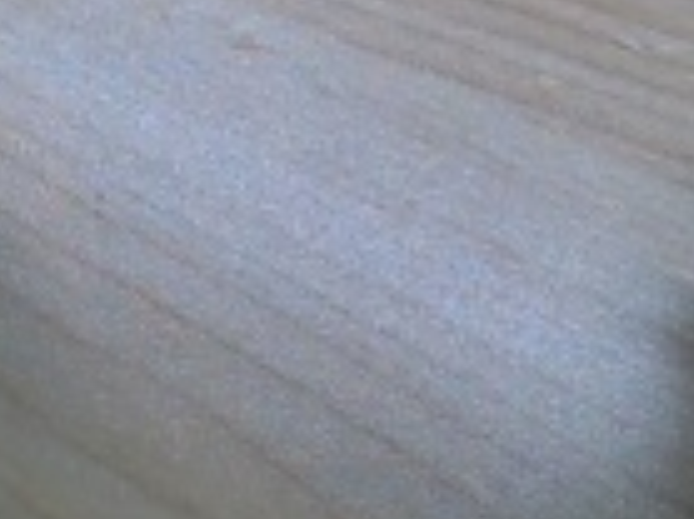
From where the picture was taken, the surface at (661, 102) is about 0.12 meters away.
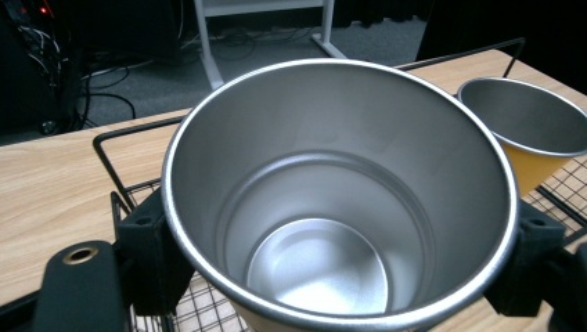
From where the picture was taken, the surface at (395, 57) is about 1.87 meters away.
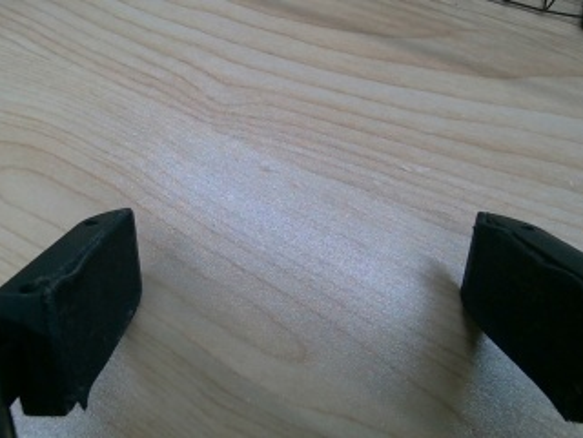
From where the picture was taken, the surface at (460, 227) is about 0.11 meters away.
